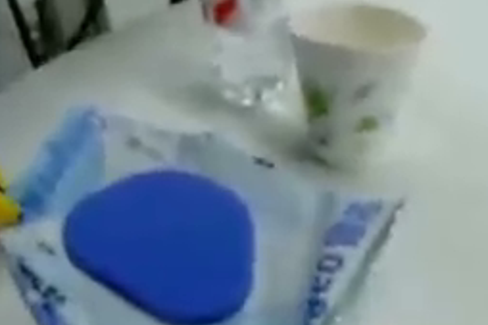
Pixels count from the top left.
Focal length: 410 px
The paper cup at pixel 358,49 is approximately 0.056 metres in width.
